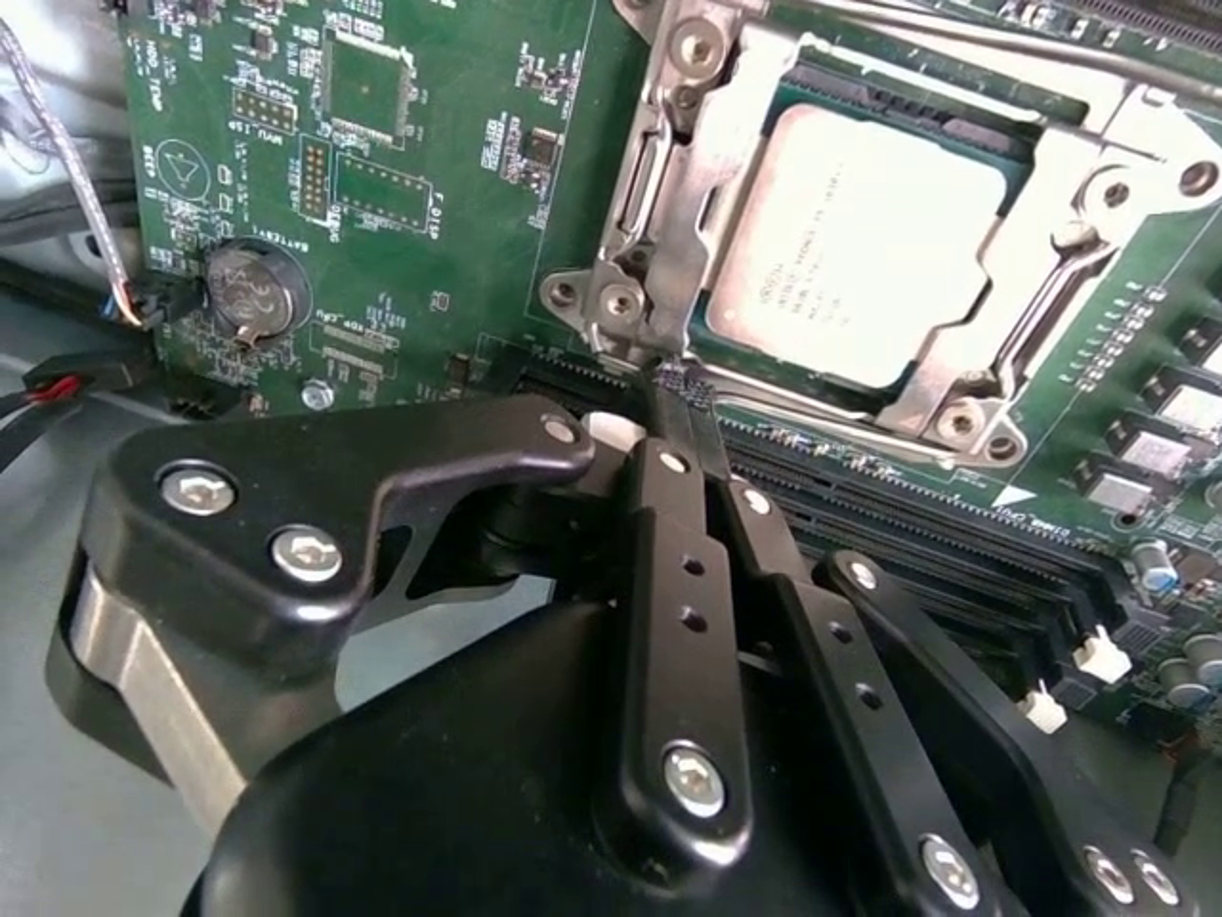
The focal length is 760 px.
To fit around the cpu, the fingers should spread 0.04 metres.
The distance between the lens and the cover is 0.14 metres.
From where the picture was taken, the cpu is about 0.13 metres away.
